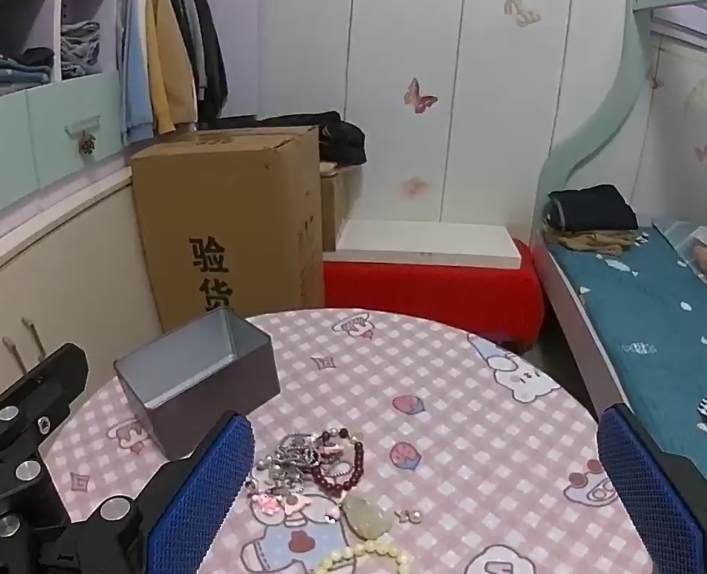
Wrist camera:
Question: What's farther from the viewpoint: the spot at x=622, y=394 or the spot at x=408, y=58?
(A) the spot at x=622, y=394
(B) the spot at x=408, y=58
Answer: (B) the spot at x=408, y=58

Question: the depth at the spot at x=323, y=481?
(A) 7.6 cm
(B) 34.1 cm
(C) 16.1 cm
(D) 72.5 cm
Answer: (B) 34.1 cm

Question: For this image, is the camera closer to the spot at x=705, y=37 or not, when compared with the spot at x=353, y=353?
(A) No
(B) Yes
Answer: (A) No

